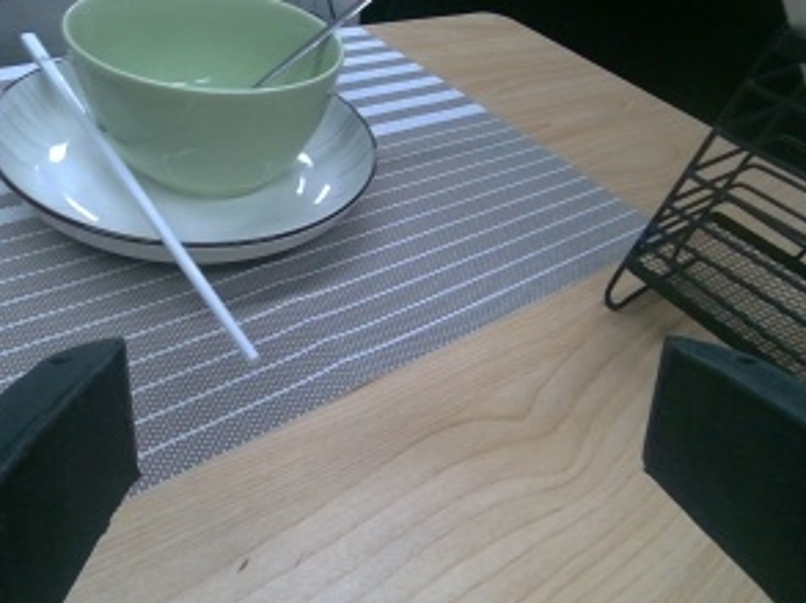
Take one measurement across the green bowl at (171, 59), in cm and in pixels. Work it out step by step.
Physical size ~ 9.9 cm
Opposite edges: (86, 97), (328, 97)
Apparent size = 328 - 86 = 242 px
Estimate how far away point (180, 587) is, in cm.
17.2
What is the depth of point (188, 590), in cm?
17.2
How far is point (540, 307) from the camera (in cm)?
28.1
